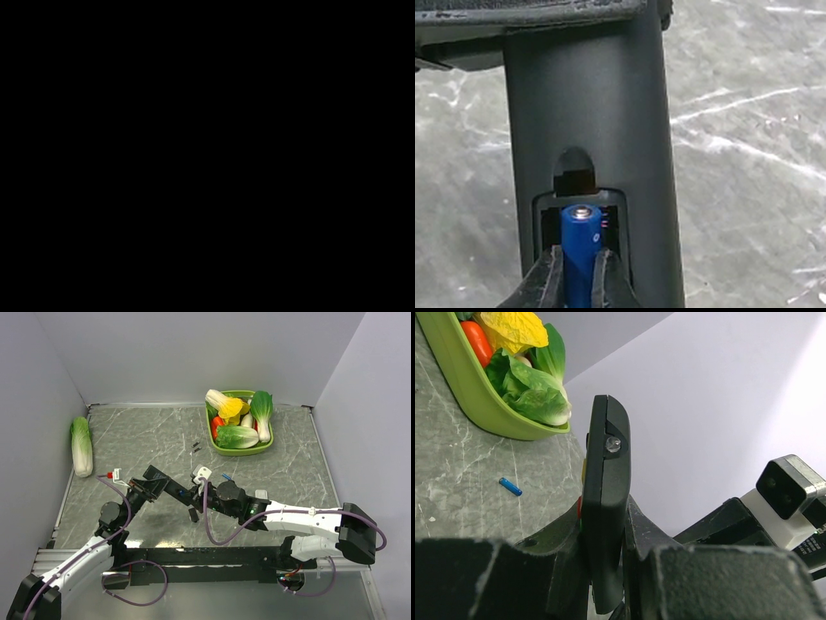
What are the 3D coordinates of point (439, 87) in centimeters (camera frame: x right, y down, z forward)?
(-13.8, -5.0, 41.7)

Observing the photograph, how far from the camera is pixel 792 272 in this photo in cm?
33.4

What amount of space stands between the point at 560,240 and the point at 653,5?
0.068m

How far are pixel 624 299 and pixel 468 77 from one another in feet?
1.140

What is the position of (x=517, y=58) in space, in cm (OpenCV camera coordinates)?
(-2.9, -2.7, 15.6)

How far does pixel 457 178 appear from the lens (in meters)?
0.377

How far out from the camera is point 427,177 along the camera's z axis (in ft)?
1.242

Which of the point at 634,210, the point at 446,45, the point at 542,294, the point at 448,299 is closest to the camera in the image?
the point at 542,294

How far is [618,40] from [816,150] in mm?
267

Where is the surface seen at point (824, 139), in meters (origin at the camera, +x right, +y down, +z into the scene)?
(0.139, -0.010, 0.381)

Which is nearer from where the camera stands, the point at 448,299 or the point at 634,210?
the point at 634,210

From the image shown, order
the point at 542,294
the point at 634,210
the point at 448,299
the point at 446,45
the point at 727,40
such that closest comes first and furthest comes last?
the point at 542,294
the point at 634,210
the point at 446,45
the point at 448,299
the point at 727,40

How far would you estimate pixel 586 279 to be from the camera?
139 mm

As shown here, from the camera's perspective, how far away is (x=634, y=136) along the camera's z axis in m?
0.145

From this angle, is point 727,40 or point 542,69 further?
point 727,40

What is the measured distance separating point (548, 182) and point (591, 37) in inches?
1.58

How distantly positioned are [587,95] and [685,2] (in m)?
0.326

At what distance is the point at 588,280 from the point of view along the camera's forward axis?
5.46 inches

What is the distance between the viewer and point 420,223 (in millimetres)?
361

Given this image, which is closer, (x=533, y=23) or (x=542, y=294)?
(x=542, y=294)

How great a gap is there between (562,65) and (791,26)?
1.075 ft

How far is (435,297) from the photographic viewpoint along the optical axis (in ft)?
1.097

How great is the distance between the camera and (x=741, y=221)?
0.353 meters
